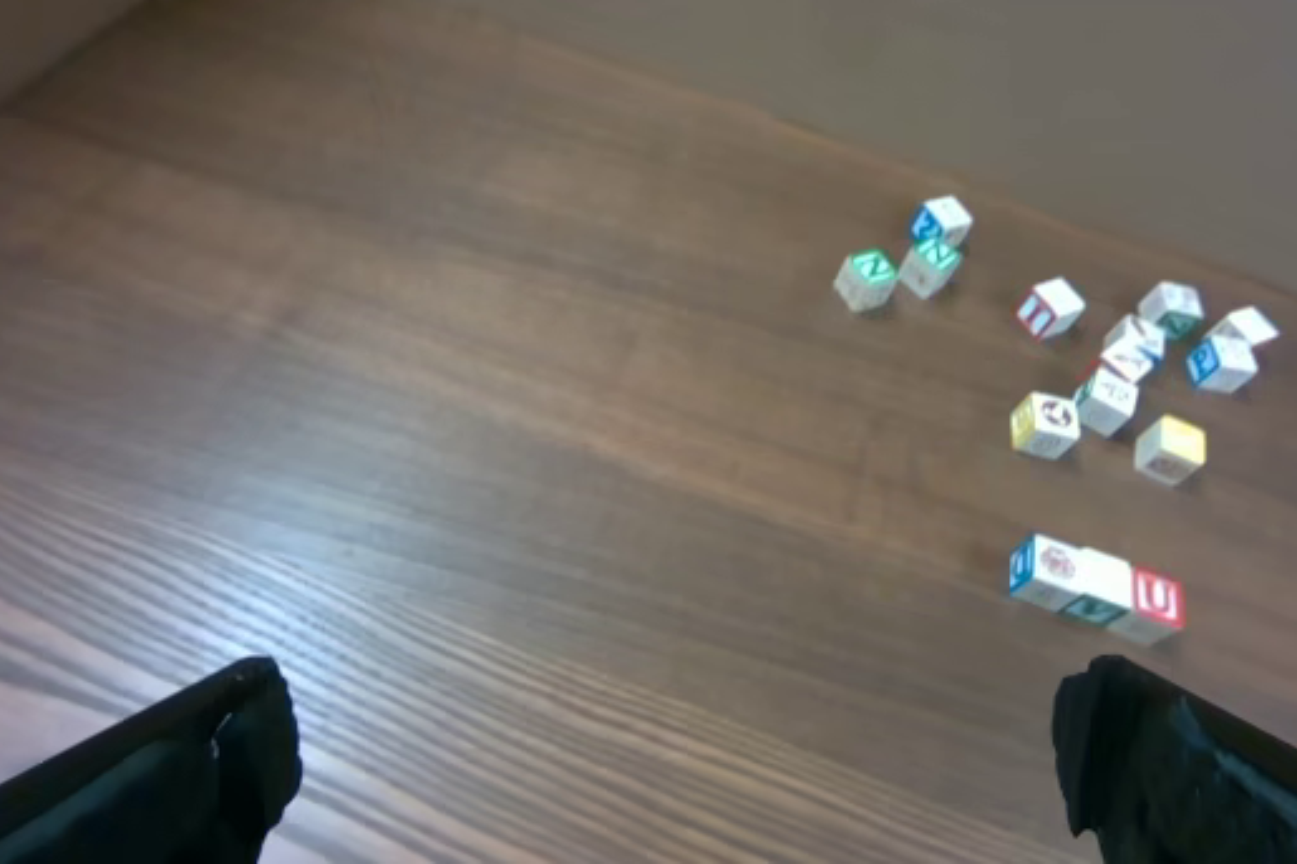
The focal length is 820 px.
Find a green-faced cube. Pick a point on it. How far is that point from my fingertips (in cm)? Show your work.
Where the fingertips would meet: at (680, 701), depth ≈ 9.5 cm
Green-faced cube: at (865, 283), depth ≈ 57.1 cm
Forward = object depth - fingertip depth = 57.1 - 9.5 = 47.6 cm
Right of the fingertips ≈ 12.4 cm
Down from the fingertips ≈ -12.4 cm
Total distance = √(forward² + right² + down²) = √(47.6² + 12.4² + (-12.4)²) = 50.7 cm
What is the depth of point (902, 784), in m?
0.408
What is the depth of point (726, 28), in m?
0.665
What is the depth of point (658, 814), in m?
0.380
